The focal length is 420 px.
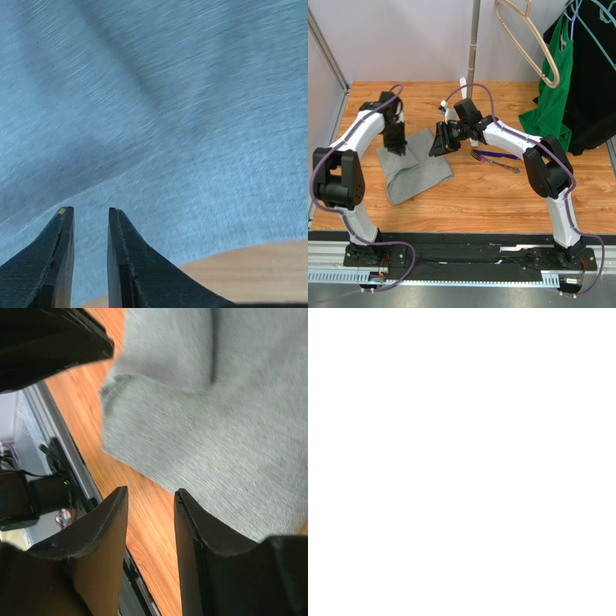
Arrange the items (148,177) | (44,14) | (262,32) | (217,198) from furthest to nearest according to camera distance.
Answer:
(217,198) → (148,177) → (262,32) → (44,14)

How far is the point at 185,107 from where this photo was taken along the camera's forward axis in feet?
0.73

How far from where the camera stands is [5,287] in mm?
75

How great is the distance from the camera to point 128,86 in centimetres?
20.8

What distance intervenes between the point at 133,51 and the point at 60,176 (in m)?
0.08

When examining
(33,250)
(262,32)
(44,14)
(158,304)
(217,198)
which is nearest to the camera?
(158,304)

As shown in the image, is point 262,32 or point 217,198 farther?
point 217,198

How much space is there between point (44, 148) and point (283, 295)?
0.24m

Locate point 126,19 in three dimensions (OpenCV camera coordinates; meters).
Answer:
(-0.013, -0.061, 0.188)

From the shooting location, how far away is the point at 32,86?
0.20m

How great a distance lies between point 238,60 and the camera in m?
0.21

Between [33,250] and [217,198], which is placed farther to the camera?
[217,198]

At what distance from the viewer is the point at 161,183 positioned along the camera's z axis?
0.25 metres

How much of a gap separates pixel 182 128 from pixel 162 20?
6.1cm

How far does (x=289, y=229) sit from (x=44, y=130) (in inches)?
7.10

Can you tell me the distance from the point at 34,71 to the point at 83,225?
106 mm

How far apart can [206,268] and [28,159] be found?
0.16 metres

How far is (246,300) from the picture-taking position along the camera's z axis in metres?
0.34

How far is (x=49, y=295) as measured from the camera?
7.3 centimetres

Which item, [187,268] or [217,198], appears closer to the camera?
[217,198]

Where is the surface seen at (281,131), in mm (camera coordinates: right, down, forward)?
(70, -12, 244)

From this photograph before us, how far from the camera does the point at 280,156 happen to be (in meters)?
0.26

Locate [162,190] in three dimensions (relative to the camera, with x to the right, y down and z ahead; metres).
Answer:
(0.004, 0.022, 0.254)
